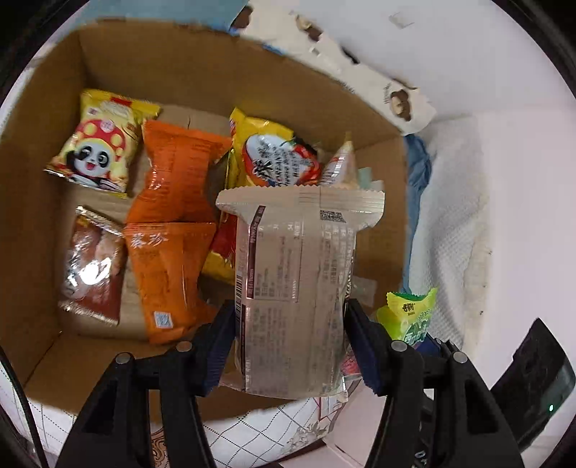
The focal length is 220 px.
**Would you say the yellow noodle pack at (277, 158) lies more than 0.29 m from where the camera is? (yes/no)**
no

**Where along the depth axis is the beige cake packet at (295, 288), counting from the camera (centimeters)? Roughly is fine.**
Its depth is about 9 cm.

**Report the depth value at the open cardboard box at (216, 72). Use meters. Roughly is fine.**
Approximately 0.12 m.

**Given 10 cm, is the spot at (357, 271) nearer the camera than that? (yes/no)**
no

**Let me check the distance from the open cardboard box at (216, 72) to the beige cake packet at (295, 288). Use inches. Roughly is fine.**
Just about 6 in.

